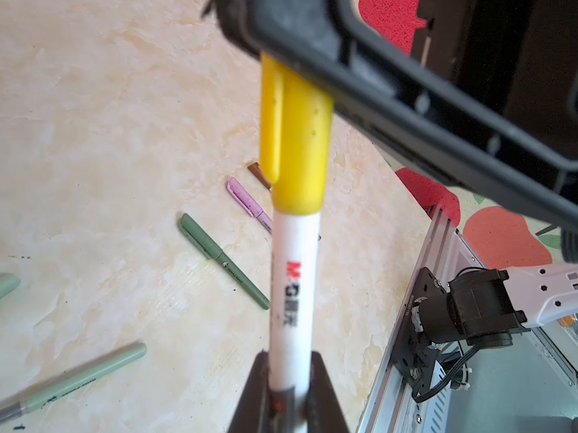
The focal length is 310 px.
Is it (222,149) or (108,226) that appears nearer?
(108,226)

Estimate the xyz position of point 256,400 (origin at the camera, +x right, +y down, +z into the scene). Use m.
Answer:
(-0.008, 0.040, 0.075)

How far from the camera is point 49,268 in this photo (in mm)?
259

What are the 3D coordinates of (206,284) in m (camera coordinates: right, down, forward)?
(-0.089, 0.066, 0.332)

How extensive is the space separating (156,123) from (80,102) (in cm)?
8.0

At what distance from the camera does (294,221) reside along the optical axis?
6.2 cm

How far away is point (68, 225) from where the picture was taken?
0.914 ft

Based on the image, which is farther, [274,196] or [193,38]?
[193,38]

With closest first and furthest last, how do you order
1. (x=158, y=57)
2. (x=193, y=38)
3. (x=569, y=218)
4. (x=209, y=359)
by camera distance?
(x=569, y=218)
(x=209, y=359)
(x=158, y=57)
(x=193, y=38)

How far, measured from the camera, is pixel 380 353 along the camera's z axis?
437mm

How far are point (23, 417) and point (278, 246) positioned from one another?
0.271 m

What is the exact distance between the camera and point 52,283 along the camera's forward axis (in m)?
0.258

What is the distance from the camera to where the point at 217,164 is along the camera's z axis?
0.400 m

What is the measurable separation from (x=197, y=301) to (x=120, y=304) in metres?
0.070

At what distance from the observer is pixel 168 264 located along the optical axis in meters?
0.317

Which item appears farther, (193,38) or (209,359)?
(193,38)

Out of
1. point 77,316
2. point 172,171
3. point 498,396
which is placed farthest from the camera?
point 498,396

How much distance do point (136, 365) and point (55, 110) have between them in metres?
0.252

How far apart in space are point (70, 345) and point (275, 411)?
0.249 metres

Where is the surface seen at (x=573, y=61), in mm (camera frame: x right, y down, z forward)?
(53, -27, 55)

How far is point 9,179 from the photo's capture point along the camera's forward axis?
0.869 feet

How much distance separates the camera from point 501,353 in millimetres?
614

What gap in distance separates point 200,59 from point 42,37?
0.643 feet
